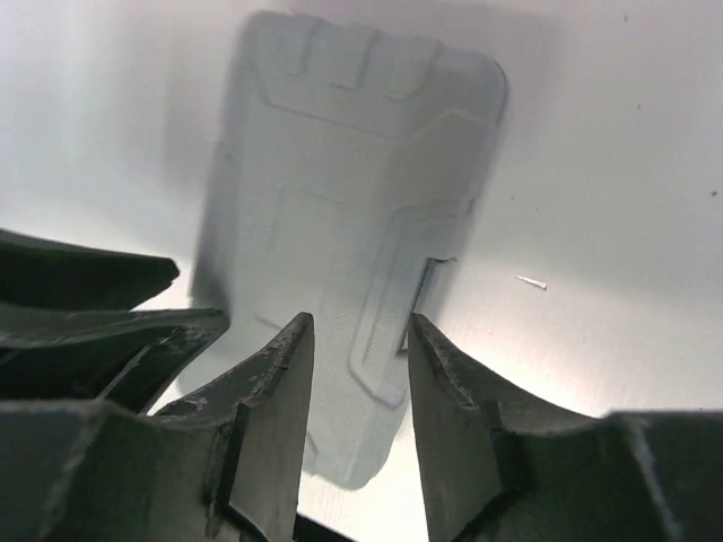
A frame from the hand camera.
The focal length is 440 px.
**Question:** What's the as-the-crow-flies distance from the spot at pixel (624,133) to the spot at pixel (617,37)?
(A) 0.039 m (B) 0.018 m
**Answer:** A

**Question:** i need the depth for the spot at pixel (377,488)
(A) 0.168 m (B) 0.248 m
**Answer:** B

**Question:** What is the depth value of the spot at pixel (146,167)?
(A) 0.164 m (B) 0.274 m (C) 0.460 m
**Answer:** B

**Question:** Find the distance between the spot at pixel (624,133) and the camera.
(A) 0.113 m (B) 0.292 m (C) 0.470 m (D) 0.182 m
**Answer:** D

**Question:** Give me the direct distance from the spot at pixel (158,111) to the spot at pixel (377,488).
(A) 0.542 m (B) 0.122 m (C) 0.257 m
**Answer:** C

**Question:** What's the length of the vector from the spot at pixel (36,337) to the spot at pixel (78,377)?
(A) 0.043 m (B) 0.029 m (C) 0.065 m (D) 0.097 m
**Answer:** B

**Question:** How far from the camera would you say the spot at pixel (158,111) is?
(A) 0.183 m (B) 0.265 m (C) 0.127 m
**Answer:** B

